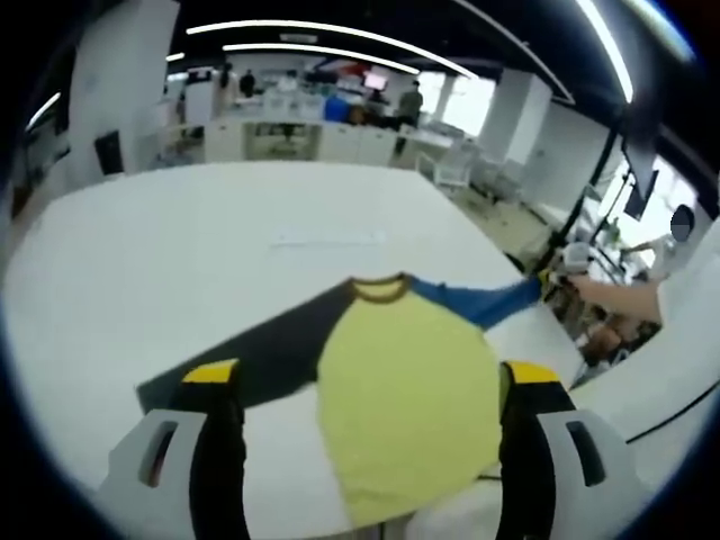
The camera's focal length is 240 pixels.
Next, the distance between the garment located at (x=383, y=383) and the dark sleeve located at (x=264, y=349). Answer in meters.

0.193 m

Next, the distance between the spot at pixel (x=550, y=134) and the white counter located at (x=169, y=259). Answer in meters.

5.644 m

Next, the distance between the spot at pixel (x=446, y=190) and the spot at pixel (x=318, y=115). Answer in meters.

1.847 m

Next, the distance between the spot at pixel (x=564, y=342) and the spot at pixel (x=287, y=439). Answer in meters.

0.704 m

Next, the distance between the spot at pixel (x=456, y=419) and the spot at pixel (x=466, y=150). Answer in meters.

2.527 m

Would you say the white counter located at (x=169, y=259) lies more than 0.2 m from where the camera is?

yes

